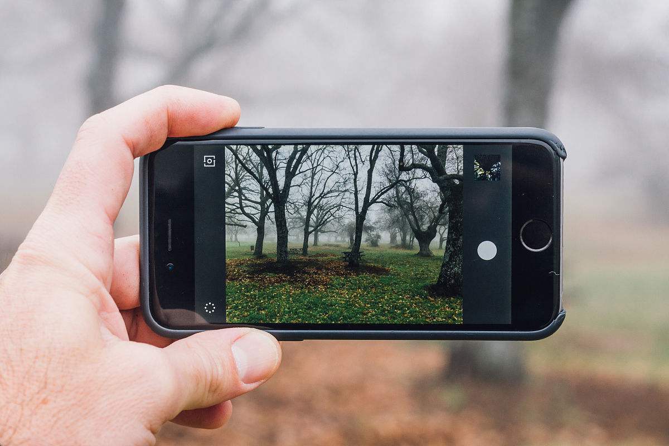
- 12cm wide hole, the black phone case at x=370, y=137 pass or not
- yes
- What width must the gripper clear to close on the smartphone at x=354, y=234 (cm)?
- 7.0cm
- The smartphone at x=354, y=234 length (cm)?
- 14.1cm
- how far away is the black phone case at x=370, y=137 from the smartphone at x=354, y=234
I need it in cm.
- 3.3cm
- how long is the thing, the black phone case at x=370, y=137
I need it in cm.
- 13.9cm
